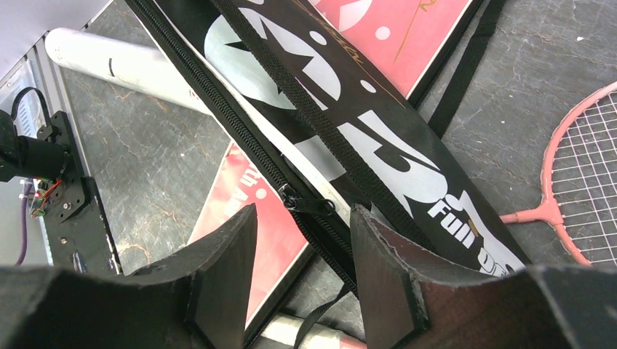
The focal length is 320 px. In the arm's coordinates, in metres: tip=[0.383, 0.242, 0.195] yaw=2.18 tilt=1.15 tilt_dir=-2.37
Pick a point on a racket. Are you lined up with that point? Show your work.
Racket: pixel (577, 207)
Spot straight below the gripper: (312, 213)
Error right in the picture ≈ 0.173 m
Error up in the picture ≈ 0.015 m
Picture right, in the arm's axes = (cos(yaw), sin(yaw)) = (cos(2.18), sin(2.18)) = (-0.572, 0.820)
Picture up, in the arm's axes = (-sin(yaw), cos(yaw)) = (-0.820, -0.572)
Move = error right × picture right + error up × picture up = 0.173 × (-0.572, 0.820) + 0.015 × (-0.820, -0.572) = (-0.111, 0.133) m
New position = tip + move = (0.383, 0.242) + (-0.111, 0.133) = (0.272, 0.375) m
Length of the move = √((-0.111)² + 0.133²) = 0.173 m
Lined up (within 0.02 m)? 0.173 ≥ 0.02, so no
